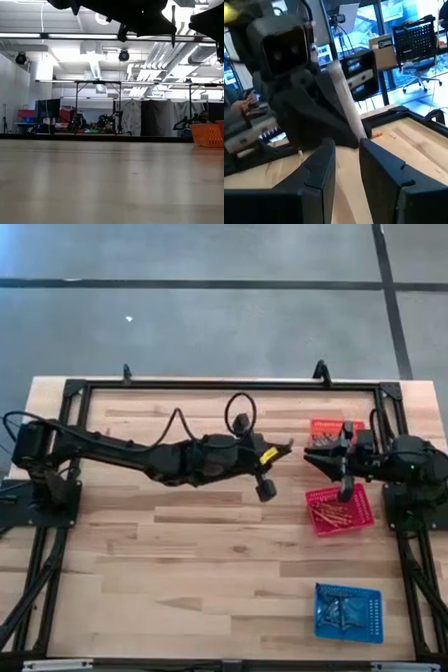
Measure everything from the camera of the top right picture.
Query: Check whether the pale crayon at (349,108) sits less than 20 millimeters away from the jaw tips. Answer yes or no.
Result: no
